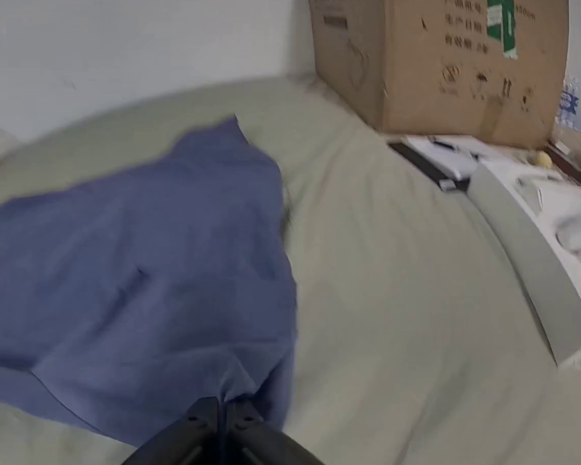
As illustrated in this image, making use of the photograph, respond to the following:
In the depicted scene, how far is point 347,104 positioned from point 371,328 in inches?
24.13

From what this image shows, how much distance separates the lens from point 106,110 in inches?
37.06

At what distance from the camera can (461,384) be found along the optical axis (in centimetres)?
20.1

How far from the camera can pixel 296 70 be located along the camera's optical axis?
1.008 m

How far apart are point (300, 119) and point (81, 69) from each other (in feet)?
2.935

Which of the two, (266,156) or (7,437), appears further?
(266,156)

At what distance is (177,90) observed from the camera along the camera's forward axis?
969mm

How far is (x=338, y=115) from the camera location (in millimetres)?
626

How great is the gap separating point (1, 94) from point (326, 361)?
1.498 m

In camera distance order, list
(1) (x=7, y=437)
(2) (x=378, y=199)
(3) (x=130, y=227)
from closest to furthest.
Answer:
(1) (x=7, y=437) → (3) (x=130, y=227) → (2) (x=378, y=199)

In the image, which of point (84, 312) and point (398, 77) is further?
point (398, 77)

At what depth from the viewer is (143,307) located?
233 millimetres

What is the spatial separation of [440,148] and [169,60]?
92.2 centimetres

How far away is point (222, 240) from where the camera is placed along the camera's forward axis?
0.304m

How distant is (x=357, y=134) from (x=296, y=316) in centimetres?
41.1

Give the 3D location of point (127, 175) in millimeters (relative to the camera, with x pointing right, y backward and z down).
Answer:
(-263, -429, -104)

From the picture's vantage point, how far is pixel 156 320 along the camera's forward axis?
0.223 metres

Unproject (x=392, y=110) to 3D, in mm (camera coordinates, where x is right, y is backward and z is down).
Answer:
(208, -536, -240)

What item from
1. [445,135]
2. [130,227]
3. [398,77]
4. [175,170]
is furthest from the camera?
[445,135]

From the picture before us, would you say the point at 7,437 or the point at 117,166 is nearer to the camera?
the point at 7,437

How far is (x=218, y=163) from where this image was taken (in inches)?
16.51

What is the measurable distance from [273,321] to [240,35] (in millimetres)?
1027

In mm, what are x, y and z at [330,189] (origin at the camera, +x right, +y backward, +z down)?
(56, -399, -59)
